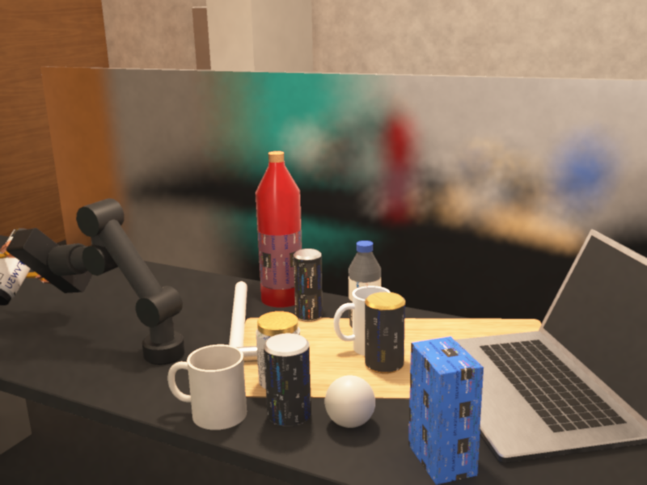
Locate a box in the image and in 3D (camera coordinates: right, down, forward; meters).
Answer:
(445, 408), at (0.149, 0.203, 0.838)

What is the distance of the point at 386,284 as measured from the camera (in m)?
1.713

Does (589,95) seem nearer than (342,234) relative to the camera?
Yes

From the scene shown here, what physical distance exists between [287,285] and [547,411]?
581mm

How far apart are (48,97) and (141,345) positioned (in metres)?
1.119

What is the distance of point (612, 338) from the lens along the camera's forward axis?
106.7 cm

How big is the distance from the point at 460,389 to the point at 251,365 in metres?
0.443

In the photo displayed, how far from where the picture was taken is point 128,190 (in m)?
2.012

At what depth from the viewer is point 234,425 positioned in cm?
100.6

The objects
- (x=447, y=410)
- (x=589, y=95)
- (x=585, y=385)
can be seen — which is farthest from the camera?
(x=589, y=95)

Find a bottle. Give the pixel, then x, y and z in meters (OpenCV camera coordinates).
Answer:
(277,232), at (-0.090, -0.020, 1.351)

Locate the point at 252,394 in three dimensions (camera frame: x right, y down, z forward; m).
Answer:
(-0.112, 0.239, 1.083)

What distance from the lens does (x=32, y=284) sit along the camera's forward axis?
1554 millimetres

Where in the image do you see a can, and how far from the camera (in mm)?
(288, 379), 970 mm

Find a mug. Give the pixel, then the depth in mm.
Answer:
[213,387], 974 mm

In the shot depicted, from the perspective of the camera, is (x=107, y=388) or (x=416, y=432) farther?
(x=107, y=388)

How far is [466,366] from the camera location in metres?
0.837

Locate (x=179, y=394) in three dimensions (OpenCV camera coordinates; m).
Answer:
(-0.216, 0.228, 1.033)

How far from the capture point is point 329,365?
1164mm

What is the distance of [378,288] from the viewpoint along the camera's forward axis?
121.5 centimetres

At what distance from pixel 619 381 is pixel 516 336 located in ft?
0.742
